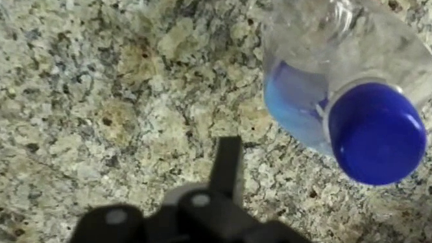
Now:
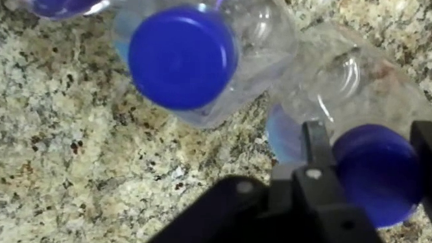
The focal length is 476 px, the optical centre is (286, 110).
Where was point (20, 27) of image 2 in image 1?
out of view
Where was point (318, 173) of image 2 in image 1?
on the gripper
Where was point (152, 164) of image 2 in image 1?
out of view
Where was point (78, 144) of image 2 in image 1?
out of view
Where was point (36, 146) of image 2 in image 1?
out of view
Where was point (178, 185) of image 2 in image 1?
out of view
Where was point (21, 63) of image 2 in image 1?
out of view
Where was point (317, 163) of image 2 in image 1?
on the gripper
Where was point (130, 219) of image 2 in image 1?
out of view
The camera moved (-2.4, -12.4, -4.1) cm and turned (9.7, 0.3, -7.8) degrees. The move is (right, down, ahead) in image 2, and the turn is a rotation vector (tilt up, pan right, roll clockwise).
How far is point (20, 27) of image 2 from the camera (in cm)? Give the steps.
In image 1: out of view, so can't triangulate
Depth ≈ 30.8 cm
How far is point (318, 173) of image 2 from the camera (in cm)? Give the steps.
In image 1: it moves with the camera, so can't triangulate
Depth ≈ 12.6 cm
